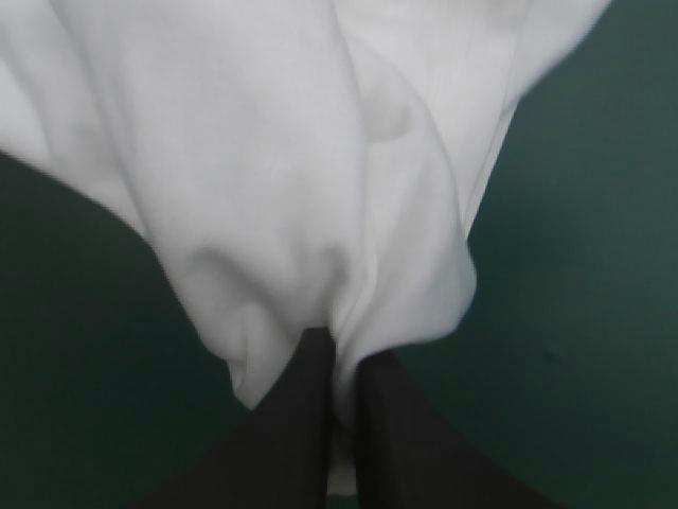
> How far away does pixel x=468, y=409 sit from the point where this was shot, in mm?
193 mm
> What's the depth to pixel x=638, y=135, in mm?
166 mm
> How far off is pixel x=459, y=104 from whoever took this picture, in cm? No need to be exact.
15 cm
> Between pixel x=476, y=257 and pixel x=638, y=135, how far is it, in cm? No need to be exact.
6 cm
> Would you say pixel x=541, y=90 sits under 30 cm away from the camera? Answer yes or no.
Yes
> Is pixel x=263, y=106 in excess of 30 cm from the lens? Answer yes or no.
No
